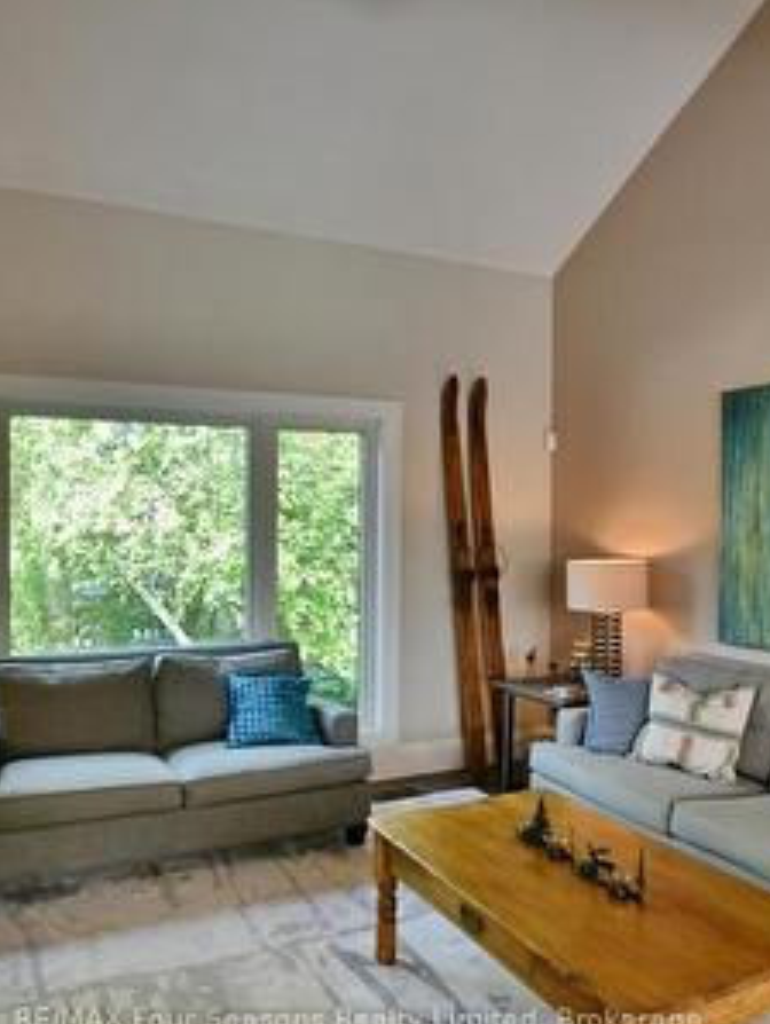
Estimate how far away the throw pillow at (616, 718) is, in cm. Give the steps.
Opposite edges: (616, 675), (616, 755)
Real size ≈ 36.2 cm
Size in pixels = 755 - 675 = 80 px
Focal length ≈ 820 px
Distance = focal length · real size / size in pixels = 820 · 36.2 / 80 = 371.1 cm
